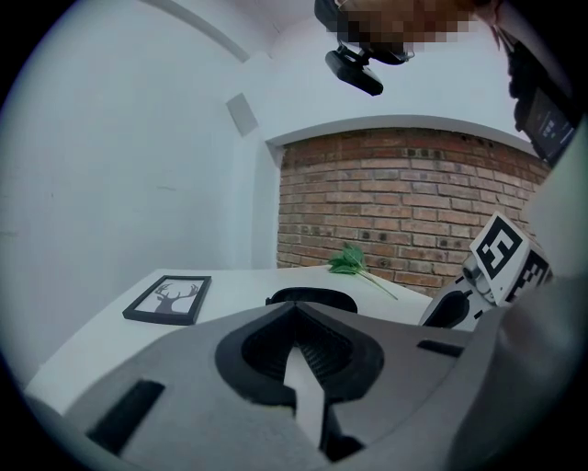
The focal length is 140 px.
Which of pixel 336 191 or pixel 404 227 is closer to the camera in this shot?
pixel 404 227

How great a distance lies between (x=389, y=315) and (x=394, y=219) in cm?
45.9

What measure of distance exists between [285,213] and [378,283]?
609 millimetres

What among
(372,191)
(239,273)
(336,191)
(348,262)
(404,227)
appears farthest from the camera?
(336,191)

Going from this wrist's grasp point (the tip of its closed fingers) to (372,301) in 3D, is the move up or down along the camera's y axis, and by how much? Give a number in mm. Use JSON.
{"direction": "down", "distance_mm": 114}

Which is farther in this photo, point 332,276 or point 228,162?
point 228,162

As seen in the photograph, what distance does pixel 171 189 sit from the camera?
0.455 metres

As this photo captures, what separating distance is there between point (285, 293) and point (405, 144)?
2.651 feet

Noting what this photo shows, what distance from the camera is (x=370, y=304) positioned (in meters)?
0.288

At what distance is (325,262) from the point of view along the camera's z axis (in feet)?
2.327

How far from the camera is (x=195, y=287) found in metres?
0.302

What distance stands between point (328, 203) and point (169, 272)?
2.419ft

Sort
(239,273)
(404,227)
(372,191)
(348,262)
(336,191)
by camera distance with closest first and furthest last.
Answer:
(239,273) < (348,262) < (404,227) < (372,191) < (336,191)

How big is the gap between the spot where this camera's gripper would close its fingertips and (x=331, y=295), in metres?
0.184

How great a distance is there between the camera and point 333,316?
0.080 m

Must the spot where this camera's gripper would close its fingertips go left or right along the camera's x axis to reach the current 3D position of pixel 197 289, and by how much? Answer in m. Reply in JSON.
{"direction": "left", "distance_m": 0.247}

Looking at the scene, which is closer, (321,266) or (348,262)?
(348,262)

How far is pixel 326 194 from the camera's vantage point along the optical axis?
2.283 ft

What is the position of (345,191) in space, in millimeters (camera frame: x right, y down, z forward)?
(261, -215, 645)

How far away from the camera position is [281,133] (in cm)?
64.1

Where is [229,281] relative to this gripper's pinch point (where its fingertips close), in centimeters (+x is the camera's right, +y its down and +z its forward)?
(-19.7, 8.5, 26.8)

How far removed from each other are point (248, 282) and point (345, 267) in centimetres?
33.9

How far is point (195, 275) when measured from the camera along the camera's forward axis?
15.04 inches

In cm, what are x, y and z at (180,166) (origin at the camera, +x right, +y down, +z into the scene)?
(-49.2, -30.3, 47.0)

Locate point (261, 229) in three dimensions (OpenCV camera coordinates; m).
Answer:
(-0.177, -0.032, 0.761)

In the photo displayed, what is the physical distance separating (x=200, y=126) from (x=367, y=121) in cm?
78.7

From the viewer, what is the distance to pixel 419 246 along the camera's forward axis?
19.18 inches
